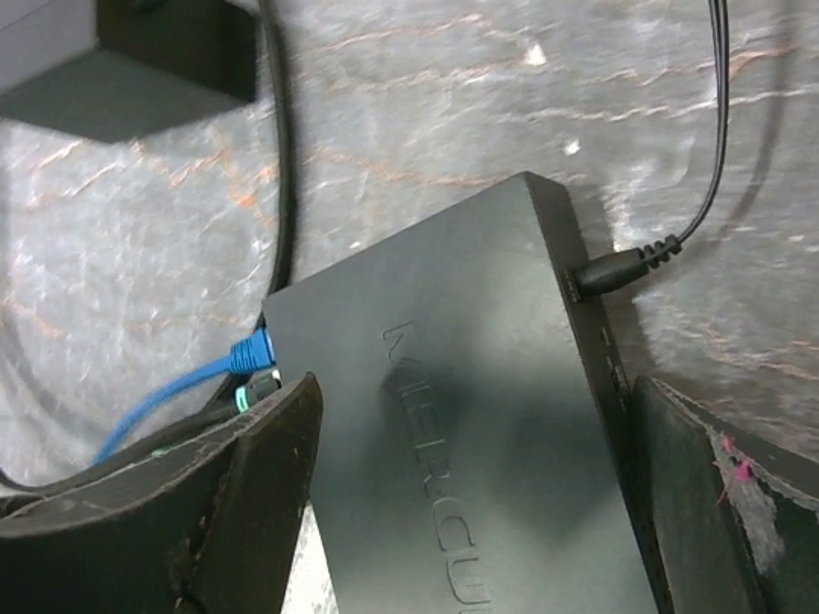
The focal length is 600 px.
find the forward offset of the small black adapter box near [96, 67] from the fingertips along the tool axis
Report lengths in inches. 4.1
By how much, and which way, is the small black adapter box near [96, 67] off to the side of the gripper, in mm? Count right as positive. -124
